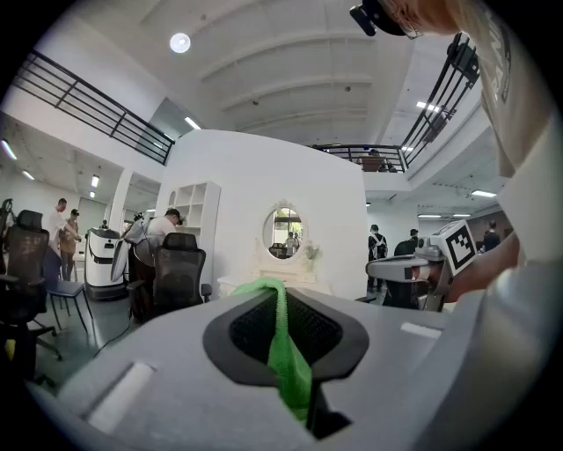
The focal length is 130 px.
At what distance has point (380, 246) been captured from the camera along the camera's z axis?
9.038 ft

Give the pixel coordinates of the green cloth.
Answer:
(286, 348)

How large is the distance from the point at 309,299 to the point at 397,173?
407.2cm

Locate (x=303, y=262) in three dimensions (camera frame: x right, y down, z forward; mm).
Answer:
(247, 427, 1372)

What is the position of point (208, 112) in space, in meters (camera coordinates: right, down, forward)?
(-2.522, -3.847, 3.449)

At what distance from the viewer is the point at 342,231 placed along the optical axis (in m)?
1.34

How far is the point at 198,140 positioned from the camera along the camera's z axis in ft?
7.83

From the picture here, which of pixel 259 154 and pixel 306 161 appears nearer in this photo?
pixel 306 161

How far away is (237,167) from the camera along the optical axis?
1.87 m

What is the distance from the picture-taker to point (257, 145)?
6.064 feet

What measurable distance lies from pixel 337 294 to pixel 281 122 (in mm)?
5916

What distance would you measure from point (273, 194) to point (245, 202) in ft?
1.29

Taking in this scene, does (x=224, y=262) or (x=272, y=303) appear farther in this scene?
(x=224, y=262)

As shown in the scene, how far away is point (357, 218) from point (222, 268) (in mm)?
1811

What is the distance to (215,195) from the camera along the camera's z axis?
181.0 cm

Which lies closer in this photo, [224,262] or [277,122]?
[224,262]

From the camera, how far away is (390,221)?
10.841 ft

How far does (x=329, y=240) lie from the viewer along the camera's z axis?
135.6 centimetres
